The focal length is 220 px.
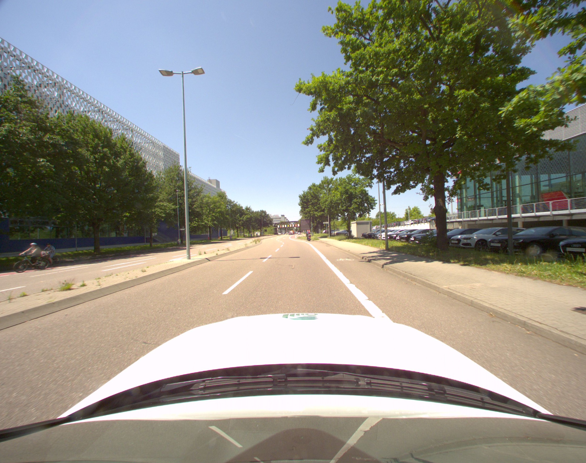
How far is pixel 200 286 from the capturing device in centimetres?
635

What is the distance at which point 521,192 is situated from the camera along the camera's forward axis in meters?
45.7

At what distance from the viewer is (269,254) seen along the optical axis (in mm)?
15197

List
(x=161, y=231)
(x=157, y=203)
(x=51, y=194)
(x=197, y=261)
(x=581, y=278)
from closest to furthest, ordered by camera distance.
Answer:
(x=581, y=278)
(x=197, y=261)
(x=51, y=194)
(x=157, y=203)
(x=161, y=231)

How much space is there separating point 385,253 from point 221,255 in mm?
10041

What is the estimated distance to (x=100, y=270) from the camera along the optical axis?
39.2 feet

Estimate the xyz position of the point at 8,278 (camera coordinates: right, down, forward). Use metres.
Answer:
(-15.04, 2.48, 11.42)

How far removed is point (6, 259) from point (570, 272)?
40799 millimetres

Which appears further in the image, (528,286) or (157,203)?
(157,203)

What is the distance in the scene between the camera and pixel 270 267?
30.9 feet

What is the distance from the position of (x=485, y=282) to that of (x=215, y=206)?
6369 cm

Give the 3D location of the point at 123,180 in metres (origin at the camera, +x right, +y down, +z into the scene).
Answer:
(-20.62, -5.87, 25.99)

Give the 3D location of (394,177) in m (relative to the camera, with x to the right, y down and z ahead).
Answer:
(5.47, -2.92, 12.27)

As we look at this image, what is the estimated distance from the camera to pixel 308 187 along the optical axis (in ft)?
177

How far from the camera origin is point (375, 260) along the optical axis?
33.4ft

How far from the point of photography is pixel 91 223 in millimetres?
27478

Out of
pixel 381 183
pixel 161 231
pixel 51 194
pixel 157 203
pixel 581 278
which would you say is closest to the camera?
pixel 581 278

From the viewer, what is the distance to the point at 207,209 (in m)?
60.5

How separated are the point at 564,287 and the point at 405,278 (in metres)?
3.17

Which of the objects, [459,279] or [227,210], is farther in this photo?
[227,210]

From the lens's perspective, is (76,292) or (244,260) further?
(244,260)

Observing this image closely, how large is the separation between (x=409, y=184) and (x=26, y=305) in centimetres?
1771

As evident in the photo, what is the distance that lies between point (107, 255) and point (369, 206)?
110 ft
